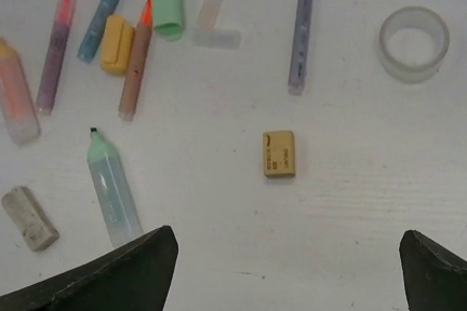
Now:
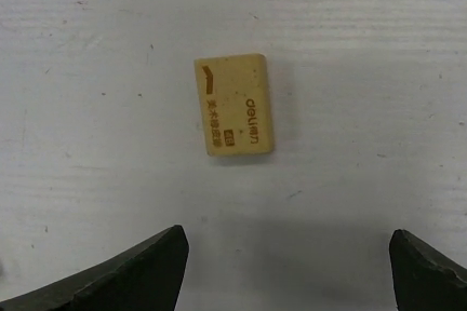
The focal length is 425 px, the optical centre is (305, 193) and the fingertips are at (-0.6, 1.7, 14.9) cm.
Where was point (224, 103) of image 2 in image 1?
[274, 150]
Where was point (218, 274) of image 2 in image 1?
[259, 244]
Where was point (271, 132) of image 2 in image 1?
[294, 164]
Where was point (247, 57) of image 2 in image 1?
[286, 131]
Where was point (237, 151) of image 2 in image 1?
[277, 172]
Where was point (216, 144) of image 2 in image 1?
[268, 168]
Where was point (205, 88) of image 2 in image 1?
[266, 143]
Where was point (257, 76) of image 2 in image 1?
[290, 139]
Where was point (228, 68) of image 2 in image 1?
[277, 135]
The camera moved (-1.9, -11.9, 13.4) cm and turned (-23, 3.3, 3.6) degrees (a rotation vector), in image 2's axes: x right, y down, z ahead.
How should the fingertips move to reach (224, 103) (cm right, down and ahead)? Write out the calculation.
In image 1: (274, 150)
Lens distortion: small
Without the rotation = (274, 150) rotated by (23, -3.3, -3.6) degrees = (234, -38)
Disparity in y = -38 − 103 = -141 px
Pixels from centre = -38 − 193 = -231 px
Depth = (focal length × move down − pixels from centre × move ahead) ÷ disparity = (425 × (-11.9) − (-231) × 13.4) ÷ (-141) = (-5057.5 − (-3095.4)) ÷ (-141) = -1962.1 ÷ (-141) = 13.9 cm
Right of the camera = (x − centre x) × depth ÷ focal length = (224 − 305) × 13.9 ÷ 425 = -2.6 cm
Down from the camera = (y − centre y) × depth ÷ focal length = (103 − 193) × 13.9 ÷ 425 = -2.9 cm
From the fingertips = (right, down, depth) − fingertips = (-2.6, -2.9, 13.9) − (-0.6, 1.7, 14.9) = (-2.0, -4.6, -1.0) cm
Between the fingers? no
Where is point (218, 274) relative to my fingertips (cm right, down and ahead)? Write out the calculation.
In image 1: (259, 244)
Lens distortion: small
Without the rotation = (259, 244) rotated by (23, -3.3, -3.6) degrees = (230, 73)
Disparity in y = 73 − 274 = -201 px
Pixels from centre = 73 − 193 = -120 px
Depth = (focal length × move down − pixels from centre × move ahead) ÷ disparity = (425 × (-11.9) − (-120) × 13.4) ÷ (-201) = (-5057.5 − (-1608)) ÷ (-201) = -3449.5 ÷ (-201) = 17.2 cm
Right of the camera = (x − centre x) × depth ÷ focal length = (218 − 305) × 17.2 ÷ 425 = -3.5 cm
Down from the camera = (y − centre y) × depth ÷ focal length = (274 − 193) × 17.2 ÷ 425 = 3.3 cm
From the fingertips = (right, down, depth) − fingertips = (-3.5, 3.3, 17.2) − (-0.6, 1.7, 14.9) = (-2.9, 1.6, 2.3) cm
Between the fingers? no
